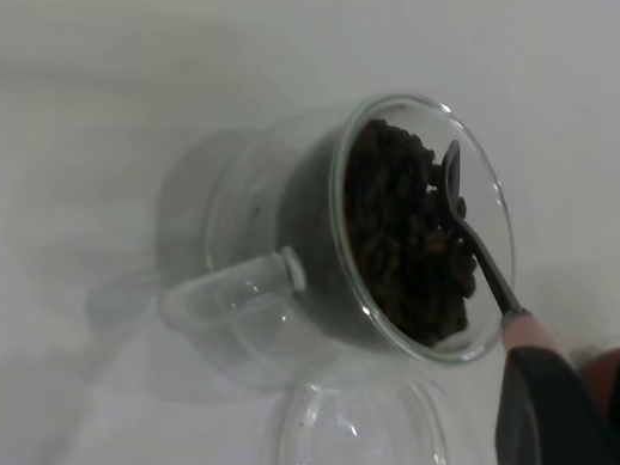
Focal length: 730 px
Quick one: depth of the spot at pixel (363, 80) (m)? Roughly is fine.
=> Around 0.35 m.
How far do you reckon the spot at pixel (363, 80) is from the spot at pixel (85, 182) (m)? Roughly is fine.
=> Around 0.16 m.
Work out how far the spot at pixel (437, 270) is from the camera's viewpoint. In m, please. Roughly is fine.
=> Around 0.24 m.
